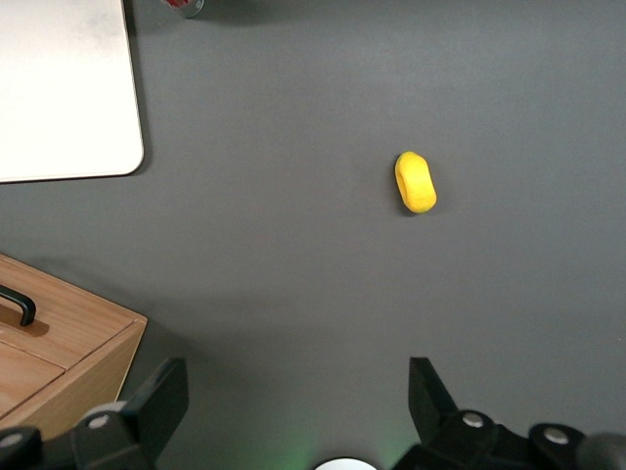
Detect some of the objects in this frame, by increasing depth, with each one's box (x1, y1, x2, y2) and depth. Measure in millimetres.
wooden drawer box: [0, 255, 147, 439], 459 mm
yellow foam peanut: [395, 152, 437, 213], 491 mm
white board: [0, 0, 143, 182], 530 mm

